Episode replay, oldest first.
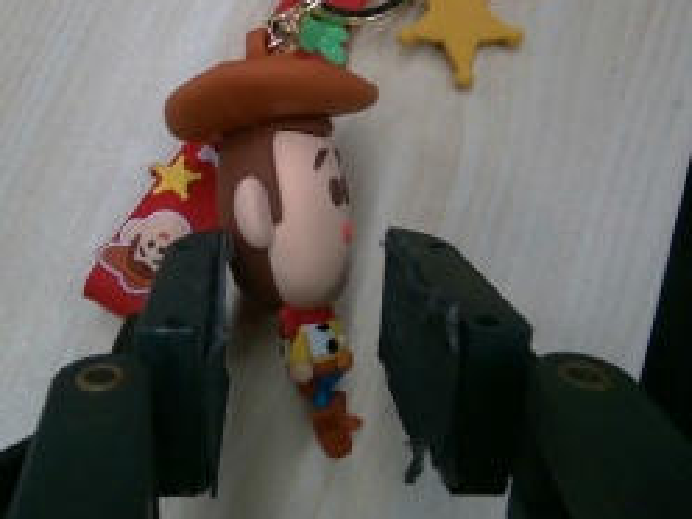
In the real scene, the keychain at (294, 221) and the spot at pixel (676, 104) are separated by 10 cm, point to point.
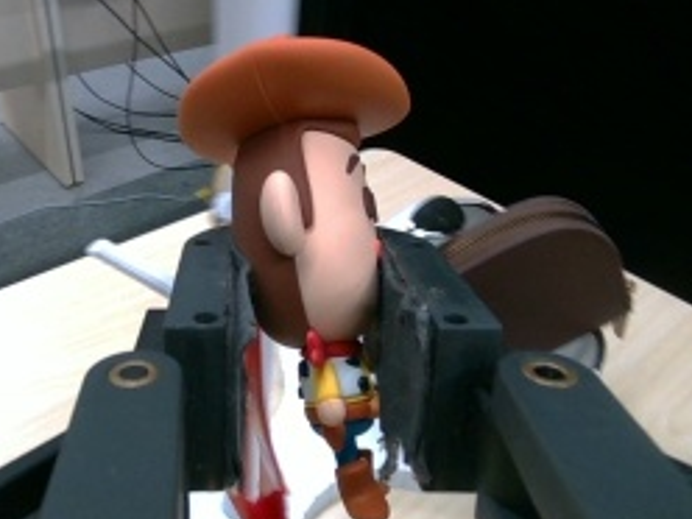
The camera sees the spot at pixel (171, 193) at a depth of 179 cm.
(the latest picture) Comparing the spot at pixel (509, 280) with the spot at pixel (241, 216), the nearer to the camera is the spot at pixel (241, 216).
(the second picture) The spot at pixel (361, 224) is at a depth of 10 cm.
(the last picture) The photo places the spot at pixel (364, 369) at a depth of 9 cm.
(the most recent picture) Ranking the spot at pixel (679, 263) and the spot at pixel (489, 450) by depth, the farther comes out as the spot at pixel (679, 263).
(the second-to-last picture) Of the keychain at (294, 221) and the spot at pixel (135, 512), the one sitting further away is the keychain at (294, 221).
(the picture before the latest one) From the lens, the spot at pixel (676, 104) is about 14 cm away.
